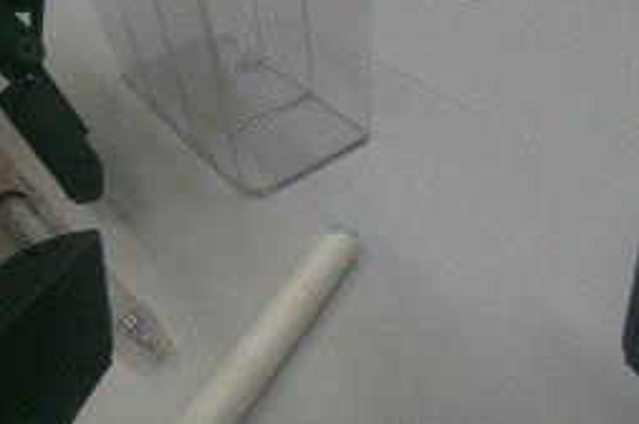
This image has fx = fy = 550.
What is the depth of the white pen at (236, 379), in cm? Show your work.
Actual size ≈ 1.1 cm
Opposite edges: (220, 367), (256, 395)
Apparent size = √((256 − 220)² + (395 − 367)²) = 46 px
Depth = focal length × actual size ÷ apparent size = 550 × 1.1 ÷ 46 = 13.2 cm
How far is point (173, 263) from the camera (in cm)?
18.1
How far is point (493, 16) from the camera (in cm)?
29.6
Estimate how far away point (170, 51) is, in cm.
19.0
